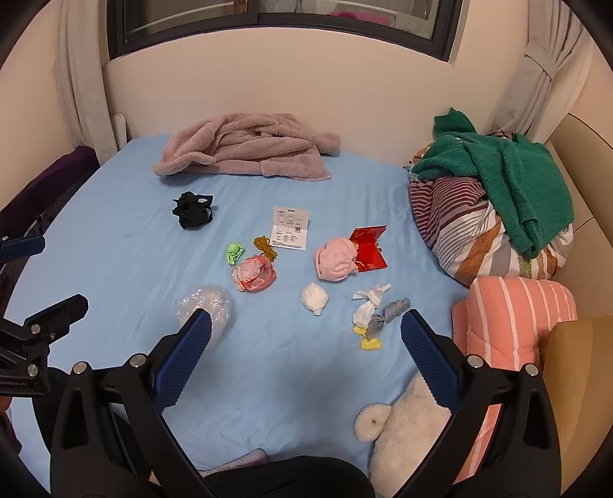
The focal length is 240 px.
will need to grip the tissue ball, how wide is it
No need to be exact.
57 mm
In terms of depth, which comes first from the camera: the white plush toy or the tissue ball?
The white plush toy
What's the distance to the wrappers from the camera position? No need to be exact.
477 mm
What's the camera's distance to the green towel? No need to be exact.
435 mm
